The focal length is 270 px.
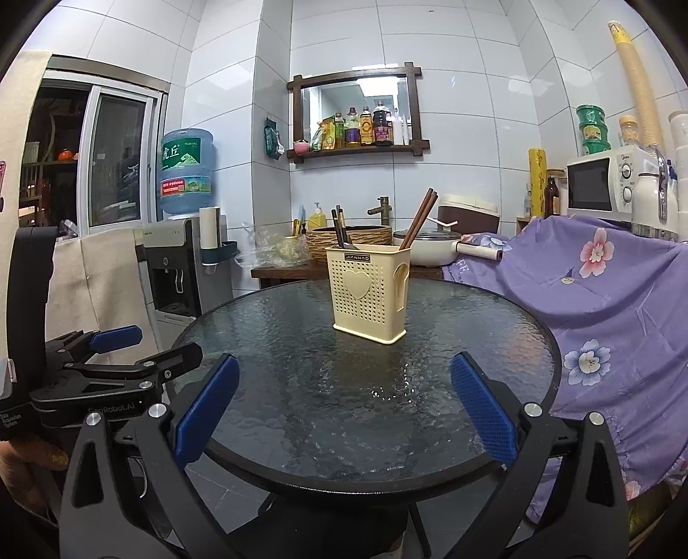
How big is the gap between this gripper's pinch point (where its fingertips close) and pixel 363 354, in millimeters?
295

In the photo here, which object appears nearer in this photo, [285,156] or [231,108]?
[231,108]

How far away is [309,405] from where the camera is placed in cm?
29.2

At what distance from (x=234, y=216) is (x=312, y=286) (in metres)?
0.61

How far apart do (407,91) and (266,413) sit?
152.9 centimetres

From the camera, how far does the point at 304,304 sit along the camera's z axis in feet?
2.16

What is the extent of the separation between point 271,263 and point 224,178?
1.580 ft

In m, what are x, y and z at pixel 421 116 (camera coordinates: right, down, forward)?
(0.419, -0.874, 1.202)

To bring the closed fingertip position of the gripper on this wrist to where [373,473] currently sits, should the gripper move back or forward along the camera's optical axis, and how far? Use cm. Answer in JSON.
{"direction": "forward", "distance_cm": 5.9}

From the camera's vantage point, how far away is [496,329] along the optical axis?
45.1 centimetres

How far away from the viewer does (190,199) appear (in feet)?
3.19

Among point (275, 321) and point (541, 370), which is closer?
point (541, 370)

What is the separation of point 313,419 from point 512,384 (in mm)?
263

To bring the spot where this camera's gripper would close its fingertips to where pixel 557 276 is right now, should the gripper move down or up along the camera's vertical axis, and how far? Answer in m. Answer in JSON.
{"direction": "up", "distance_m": 0.039}

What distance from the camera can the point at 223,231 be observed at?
114.6 centimetres

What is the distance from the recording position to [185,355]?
146mm

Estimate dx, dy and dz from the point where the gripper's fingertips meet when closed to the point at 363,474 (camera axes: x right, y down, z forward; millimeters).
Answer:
(17, 140, 59)

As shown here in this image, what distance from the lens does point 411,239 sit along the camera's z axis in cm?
42.6

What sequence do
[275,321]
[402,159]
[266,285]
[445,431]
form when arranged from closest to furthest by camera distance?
[445,431]
[275,321]
[266,285]
[402,159]

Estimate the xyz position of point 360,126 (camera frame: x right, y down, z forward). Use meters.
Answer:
(0.085, -0.786, 1.220)

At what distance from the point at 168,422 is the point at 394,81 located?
1642mm

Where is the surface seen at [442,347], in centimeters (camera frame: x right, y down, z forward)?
(16.5, 11.7, 41.1)

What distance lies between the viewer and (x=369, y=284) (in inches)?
16.86

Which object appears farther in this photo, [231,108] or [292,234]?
[292,234]

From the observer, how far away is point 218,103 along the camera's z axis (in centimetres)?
102.1

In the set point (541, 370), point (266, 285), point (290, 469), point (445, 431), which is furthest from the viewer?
point (266, 285)

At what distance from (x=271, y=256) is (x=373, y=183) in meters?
0.67
